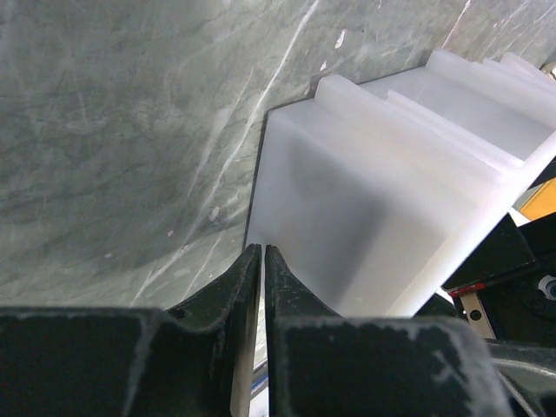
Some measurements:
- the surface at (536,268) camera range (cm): 17.5
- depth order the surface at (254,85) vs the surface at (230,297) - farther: surface at (254,85)
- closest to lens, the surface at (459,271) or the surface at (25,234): surface at (25,234)
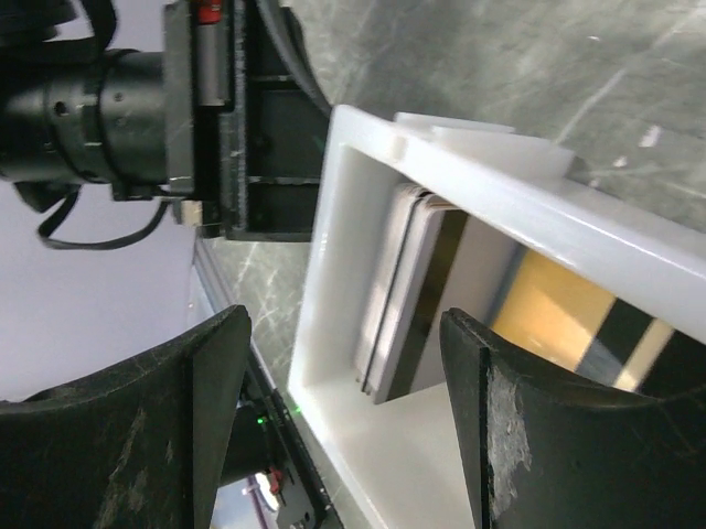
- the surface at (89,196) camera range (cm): 47.9
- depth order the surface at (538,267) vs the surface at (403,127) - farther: surface at (538,267)
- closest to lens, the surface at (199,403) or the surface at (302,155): surface at (199,403)
